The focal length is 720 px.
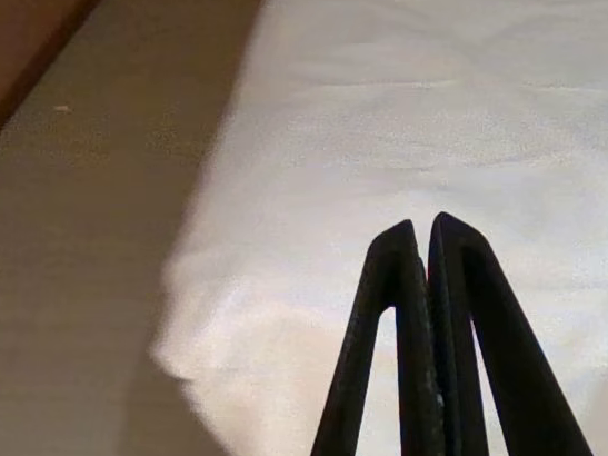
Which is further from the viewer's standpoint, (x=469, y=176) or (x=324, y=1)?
(x=324, y=1)

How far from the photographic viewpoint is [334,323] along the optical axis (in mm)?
371

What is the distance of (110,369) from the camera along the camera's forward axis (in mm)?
1072

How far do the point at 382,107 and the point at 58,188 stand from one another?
1.070m

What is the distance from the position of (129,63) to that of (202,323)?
1408 mm

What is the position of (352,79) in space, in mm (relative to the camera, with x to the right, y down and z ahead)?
(33, -97, 479)

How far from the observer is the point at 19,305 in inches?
46.67

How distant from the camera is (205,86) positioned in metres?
1.594

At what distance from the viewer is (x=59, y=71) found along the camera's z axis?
1691mm

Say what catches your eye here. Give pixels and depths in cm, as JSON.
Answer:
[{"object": "bed", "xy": [592, 87], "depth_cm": 44.4}]

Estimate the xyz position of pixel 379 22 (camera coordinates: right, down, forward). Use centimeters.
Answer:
(5.6, -14.9, 53.1)

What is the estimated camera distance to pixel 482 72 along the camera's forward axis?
46.5cm

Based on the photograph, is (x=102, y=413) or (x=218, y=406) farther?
(x=102, y=413)

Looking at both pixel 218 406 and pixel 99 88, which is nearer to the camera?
pixel 218 406

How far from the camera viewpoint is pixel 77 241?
1281 millimetres

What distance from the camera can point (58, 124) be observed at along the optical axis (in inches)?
60.81

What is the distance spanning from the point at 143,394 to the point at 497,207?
771mm

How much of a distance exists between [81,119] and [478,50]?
3.984ft
